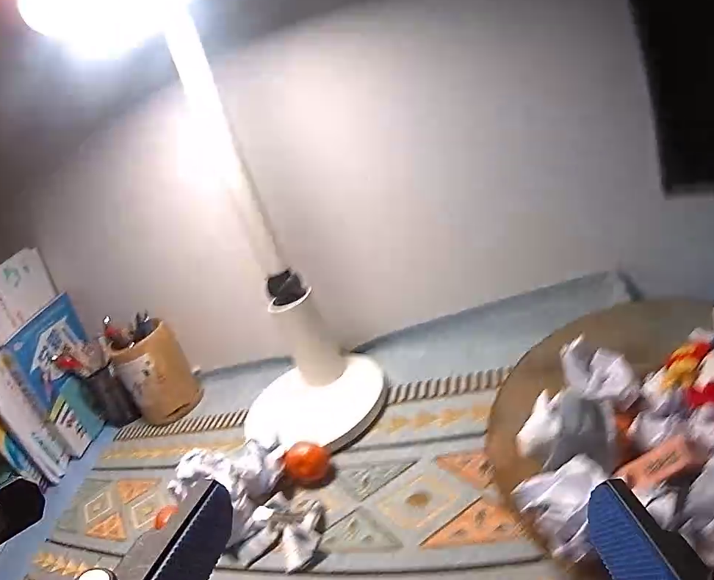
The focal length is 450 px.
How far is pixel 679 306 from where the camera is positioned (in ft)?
0.997

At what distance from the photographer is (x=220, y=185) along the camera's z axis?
1.645 ft

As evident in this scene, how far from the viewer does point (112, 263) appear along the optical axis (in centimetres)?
58.2

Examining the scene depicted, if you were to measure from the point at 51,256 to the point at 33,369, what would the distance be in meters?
0.184

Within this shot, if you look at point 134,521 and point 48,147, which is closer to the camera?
point 134,521

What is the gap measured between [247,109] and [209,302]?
0.253m

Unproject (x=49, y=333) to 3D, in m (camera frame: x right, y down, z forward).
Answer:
(-0.466, 0.046, 0.567)

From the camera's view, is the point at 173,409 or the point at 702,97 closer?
the point at 702,97

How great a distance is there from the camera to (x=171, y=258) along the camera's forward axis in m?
0.559

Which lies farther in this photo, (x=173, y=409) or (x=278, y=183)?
(x=173, y=409)

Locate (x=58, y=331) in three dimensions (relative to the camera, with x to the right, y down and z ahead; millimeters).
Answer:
(-460, 44, 584)

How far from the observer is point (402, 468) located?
1.178ft

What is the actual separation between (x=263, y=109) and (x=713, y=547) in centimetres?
53.0

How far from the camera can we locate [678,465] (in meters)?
0.194

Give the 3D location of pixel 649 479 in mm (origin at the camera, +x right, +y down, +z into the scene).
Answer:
(169, 106, 205)

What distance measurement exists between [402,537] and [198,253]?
0.411m

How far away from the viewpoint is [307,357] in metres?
0.474

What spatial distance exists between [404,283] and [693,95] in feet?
1.168

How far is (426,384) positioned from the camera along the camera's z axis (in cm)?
45.3

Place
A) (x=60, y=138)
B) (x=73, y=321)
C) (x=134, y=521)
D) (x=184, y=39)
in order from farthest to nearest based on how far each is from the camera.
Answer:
(x=73, y=321), (x=60, y=138), (x=134, y=521), (x=184, y=39)

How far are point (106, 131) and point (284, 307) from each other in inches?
13.62

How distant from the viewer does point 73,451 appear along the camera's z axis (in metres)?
0.563

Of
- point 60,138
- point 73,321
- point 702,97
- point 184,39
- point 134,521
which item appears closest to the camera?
point 702,97
